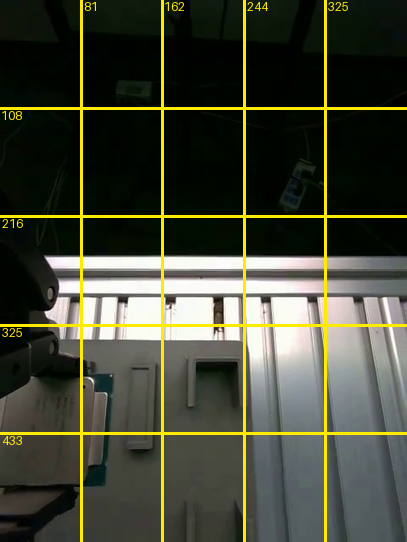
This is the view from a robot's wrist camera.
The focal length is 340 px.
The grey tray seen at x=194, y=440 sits 198mm from the camera.
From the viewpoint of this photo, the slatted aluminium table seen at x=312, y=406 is 230mm away.
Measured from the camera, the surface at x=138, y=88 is 1343mm away.
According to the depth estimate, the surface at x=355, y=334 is 246mm from the camera.
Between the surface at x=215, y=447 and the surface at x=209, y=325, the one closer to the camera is the surface at x=215, y=447.
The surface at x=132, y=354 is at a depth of 192mm.
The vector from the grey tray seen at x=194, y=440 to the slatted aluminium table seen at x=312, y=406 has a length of 87mm.
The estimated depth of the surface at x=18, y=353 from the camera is 85mm.
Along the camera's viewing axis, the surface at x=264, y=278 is 260mm out.
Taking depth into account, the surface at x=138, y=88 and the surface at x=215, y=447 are 1438mm apart.
